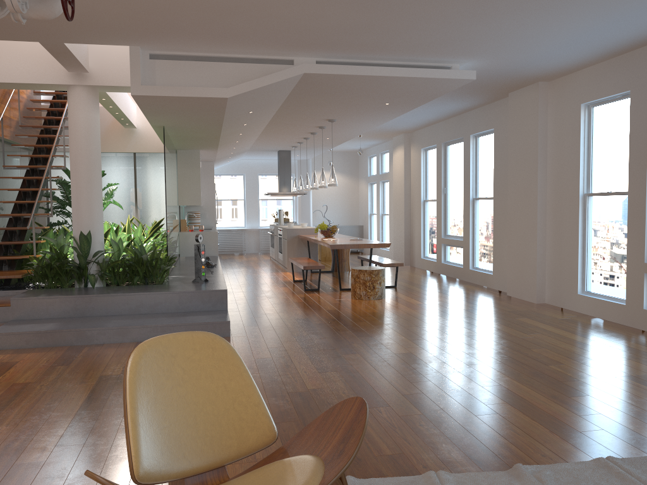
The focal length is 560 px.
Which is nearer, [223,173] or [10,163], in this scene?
[10,163]

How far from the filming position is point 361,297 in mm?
7366

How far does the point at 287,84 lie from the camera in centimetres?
573

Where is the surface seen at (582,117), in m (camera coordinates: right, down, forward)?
(2.87, -1.39, 6.22)

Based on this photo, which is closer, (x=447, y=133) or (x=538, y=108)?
(x=538, y=108)

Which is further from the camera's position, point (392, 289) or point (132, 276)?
point (392, 289)

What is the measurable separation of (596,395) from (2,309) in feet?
17.2

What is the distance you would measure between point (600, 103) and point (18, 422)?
608 centimetres

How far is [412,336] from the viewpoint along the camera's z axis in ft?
17.2

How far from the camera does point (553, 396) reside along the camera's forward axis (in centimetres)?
356

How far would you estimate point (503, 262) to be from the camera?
792 cm

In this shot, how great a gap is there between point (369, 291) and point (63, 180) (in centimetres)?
557

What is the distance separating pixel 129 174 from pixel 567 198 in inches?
297

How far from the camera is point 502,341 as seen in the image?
5.03 meters

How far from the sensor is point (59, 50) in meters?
5.20

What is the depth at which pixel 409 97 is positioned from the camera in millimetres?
6722

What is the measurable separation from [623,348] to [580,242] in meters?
1.86

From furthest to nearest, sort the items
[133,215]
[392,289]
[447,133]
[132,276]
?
[133,215] > [447,133] > [392,289] > [132,276]

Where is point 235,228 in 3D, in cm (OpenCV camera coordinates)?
(-236, -36, 1502)

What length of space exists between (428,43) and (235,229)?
1054 cm

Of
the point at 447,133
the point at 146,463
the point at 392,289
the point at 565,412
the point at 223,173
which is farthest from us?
the point at 223,173

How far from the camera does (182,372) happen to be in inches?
83.0

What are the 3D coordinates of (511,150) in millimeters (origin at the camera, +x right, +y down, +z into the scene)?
(2487, -1216, 7414)
